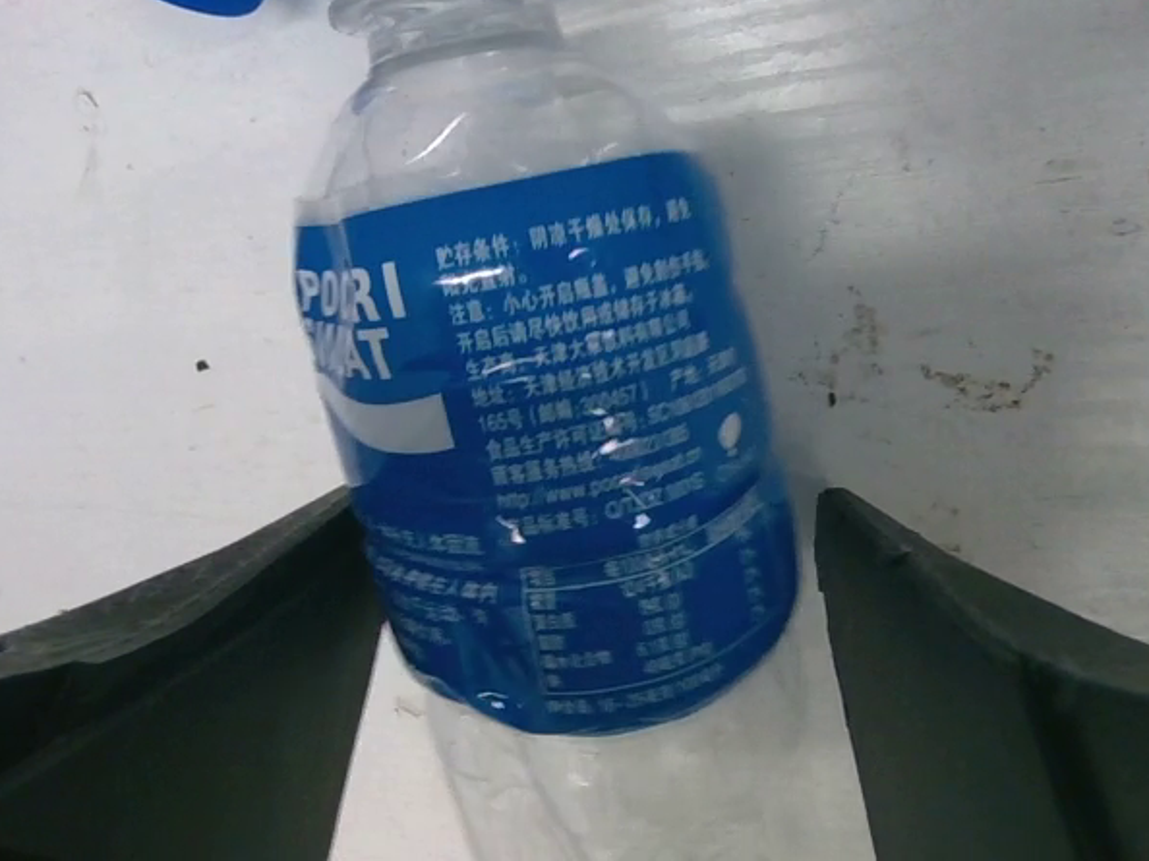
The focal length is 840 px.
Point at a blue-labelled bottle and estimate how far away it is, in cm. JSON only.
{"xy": [527, 329], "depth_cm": 9.4}
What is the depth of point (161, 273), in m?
0.183
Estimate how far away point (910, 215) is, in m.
0.130
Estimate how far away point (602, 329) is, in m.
0.095
